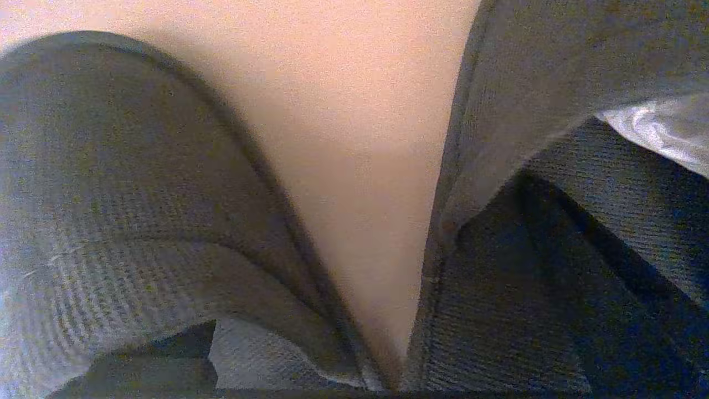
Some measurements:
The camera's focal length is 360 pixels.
Question: The spot at (407, 28) closer than 6.8 centimetres to the lens? Yes or no?
Answer: No.

Question: Let me check the distance from the spot at (407, 28) to the spot at (323, 29).
Answer: ~3.2 centimetres.

Question: Tell me how far into the scene the spot at (323, 29) sits, measured from the camera.
Answer: ~13.9 centimetres.

Question: How far is the spot at (60, 20) from the spot at (423, 33)?
Answer: ~15.4 centimetres.

Question: distance camera the spot at (60, 20)
Answer: ~15.1 centimetres.

Question: Estimate the distance between the camera and the spot at (423, 33).
Answer: ~13.3 centimetres.

